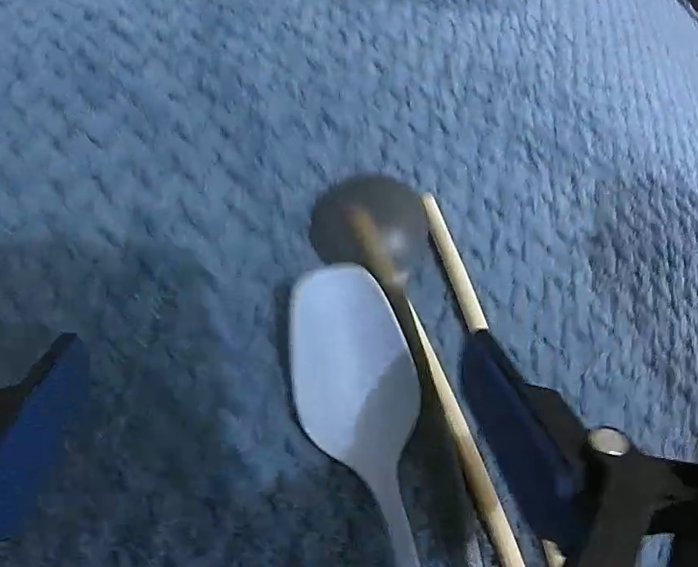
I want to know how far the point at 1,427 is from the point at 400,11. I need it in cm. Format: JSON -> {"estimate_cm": 24.5}
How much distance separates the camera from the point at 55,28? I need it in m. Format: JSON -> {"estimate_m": 0.165}
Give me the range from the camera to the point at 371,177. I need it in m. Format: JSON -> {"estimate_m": 0.172}
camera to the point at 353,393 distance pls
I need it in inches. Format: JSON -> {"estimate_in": 5.2}
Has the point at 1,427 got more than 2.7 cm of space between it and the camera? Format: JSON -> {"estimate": true}
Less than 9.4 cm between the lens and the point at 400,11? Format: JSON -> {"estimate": false}
